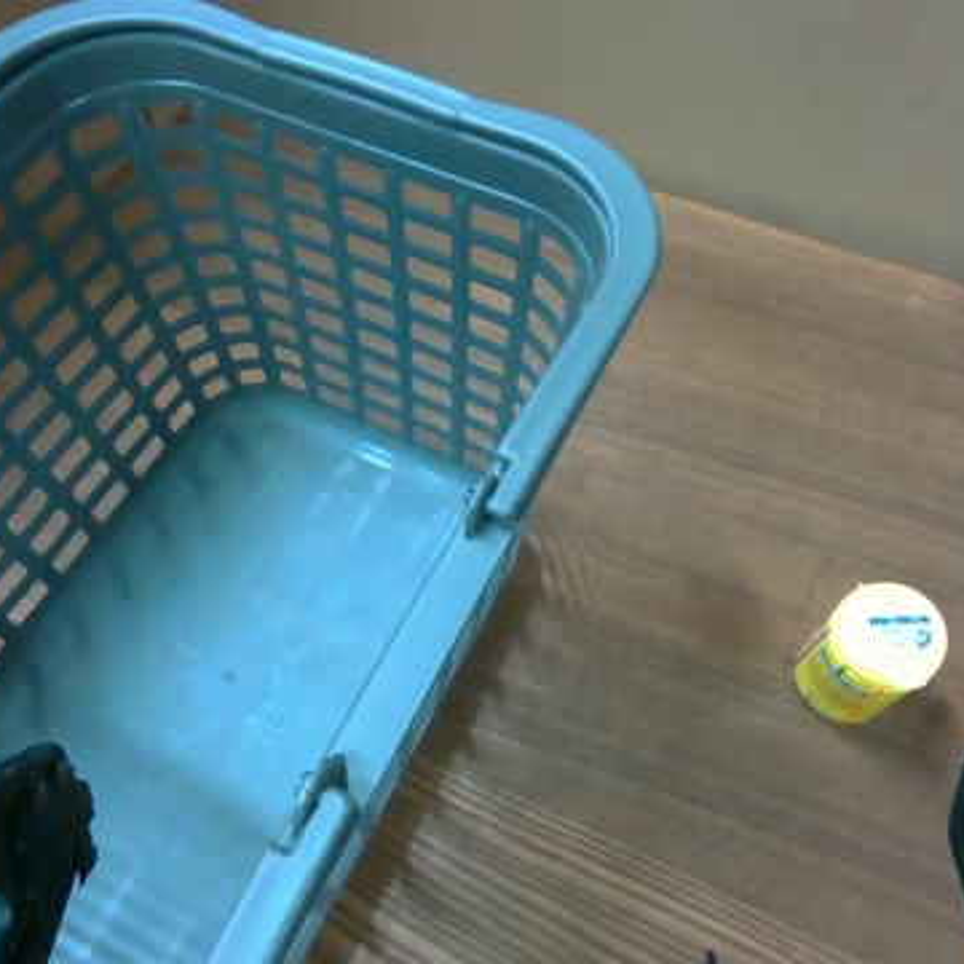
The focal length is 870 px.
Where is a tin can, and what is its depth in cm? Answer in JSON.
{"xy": [874, 652], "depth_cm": 44.4}
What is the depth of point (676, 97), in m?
0.680
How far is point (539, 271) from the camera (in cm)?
38.9
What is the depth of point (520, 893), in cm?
46.6
